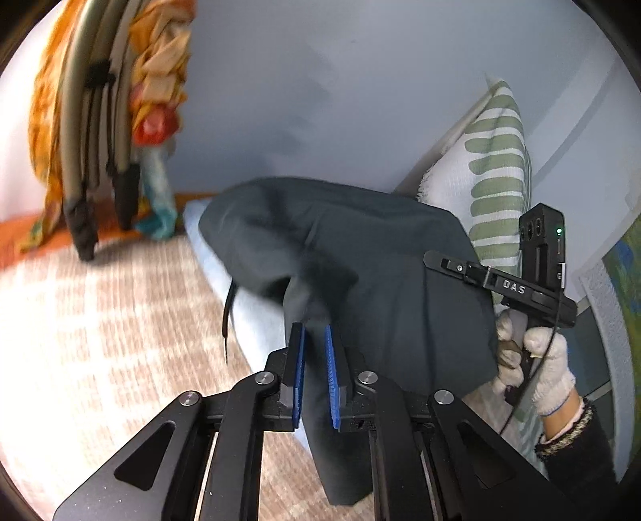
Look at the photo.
- point-to-point distance the light blue cloth at x=248, y=313–the point at x=204, y=231: 0.075 meters.
- line length the point at x=210, y=326 to the point at x=157, y=226: 0.109 meters.
- further back: the light blue cloth at x=248, y=313 or the point at x=312, y=156: The point at x=312, y=156.
